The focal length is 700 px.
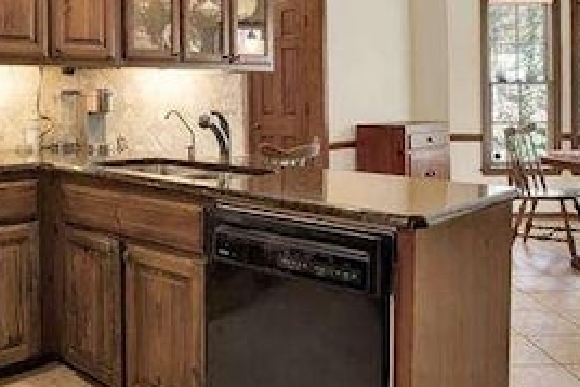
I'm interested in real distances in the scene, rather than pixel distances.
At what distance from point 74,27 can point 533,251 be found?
4.00 meters

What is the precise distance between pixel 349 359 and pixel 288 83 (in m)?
3.90

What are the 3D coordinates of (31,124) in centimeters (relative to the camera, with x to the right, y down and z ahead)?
(-135, -35, 350)

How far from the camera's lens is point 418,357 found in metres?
1.96

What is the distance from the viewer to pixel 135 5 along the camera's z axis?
3.57 meters

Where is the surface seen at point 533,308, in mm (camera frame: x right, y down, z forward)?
(1331, 613, 4362)

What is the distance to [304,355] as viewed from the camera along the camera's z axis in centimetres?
213

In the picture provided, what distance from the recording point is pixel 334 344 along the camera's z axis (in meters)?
2.05

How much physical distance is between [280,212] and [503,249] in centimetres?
71

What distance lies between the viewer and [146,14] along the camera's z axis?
144 inches

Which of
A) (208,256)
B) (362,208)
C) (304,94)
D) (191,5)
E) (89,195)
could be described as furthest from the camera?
(304,94)

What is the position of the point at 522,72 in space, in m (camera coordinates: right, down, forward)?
(2.09, -1.14, 6.79)

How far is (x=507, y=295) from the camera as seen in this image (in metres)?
2.37

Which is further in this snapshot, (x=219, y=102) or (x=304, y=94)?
(x=304, y=94)

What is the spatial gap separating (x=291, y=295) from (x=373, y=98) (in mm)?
4361

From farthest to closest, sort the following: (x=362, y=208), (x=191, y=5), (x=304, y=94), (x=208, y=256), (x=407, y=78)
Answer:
(x=407, y=78) → (x=304, y=94) → (x=191, y=5) → (x=208, y=256) → (x=362, y=208)

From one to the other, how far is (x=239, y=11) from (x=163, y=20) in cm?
66

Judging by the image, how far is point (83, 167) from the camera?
2847 millimetres

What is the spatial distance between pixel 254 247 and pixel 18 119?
190cm

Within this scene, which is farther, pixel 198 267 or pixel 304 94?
pixel 304 94

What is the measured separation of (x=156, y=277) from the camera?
8.44ft

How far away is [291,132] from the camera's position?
5.70 m

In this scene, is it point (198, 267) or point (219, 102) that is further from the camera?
point (219, 102)
